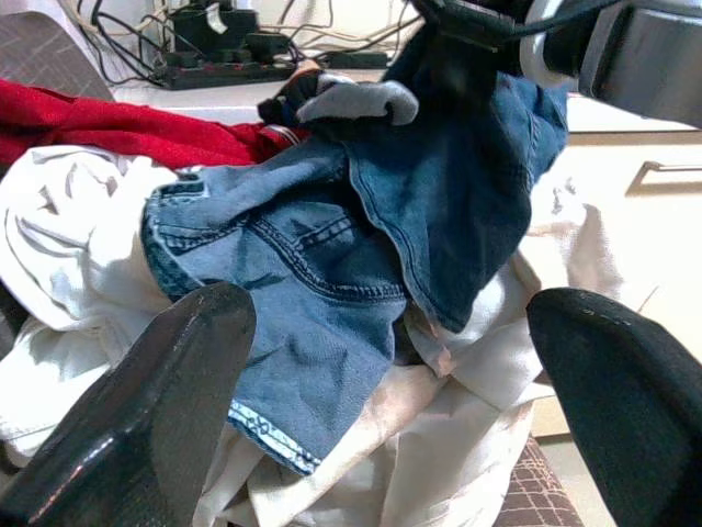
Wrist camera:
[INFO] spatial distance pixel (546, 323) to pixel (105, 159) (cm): 31.7
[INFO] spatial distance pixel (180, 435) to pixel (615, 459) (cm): 6.9
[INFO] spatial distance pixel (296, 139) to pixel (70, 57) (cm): 28.5
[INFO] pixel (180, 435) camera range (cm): 6.7
